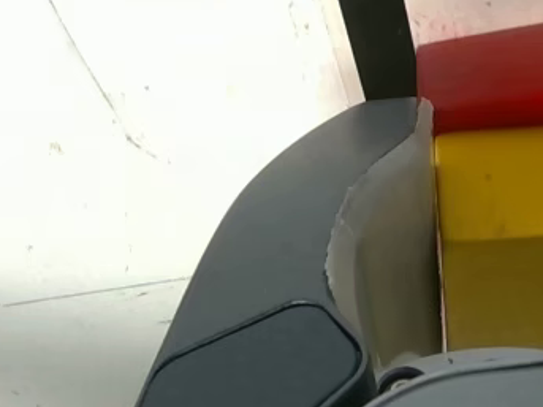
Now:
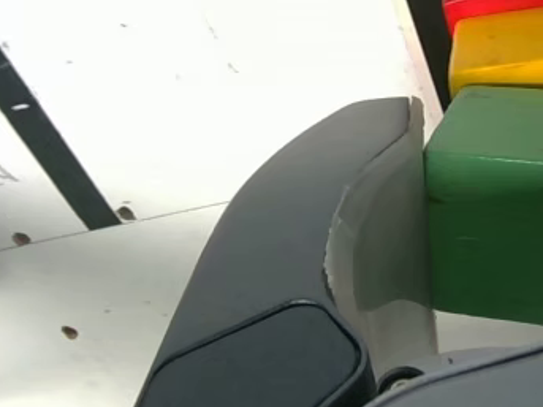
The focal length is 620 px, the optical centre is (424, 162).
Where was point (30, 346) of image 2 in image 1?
out of view
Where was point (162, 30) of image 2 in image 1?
[36, 92]
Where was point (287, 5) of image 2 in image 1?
[207, 74]
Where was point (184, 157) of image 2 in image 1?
[65, 238]
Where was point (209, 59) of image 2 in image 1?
[101, 130]
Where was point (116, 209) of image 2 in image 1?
out of view
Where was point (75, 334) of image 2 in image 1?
out of view
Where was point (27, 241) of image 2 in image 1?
out of view
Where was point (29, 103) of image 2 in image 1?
out of view
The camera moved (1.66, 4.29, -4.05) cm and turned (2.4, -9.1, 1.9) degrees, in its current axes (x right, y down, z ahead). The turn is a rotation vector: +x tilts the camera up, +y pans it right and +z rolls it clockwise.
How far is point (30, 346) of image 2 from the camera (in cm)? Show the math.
Match in image 1: out of view, so can't triangulate
Estimated depth ≈ 35.7 cm
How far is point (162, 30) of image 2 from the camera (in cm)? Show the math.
Match in image 1: (36, 92)
Lens distortion: small
With the camera's turn undone = (36, 92) rotated by (-2.4, 9.1, -1.9) degrees = (161, 133)
Disparity in y = 133 - 30 = 103 px
Pixels from centre = 133 - 162 = -29 px
Depth = (focal length × move down - pixels from centre × move ahead) / disparity = (620 × 4.29 - (-29) × (-4.05)) / 103 = (2659.8 - 117.45) / 103 = 2542.35 / 103 = 24.7 cm
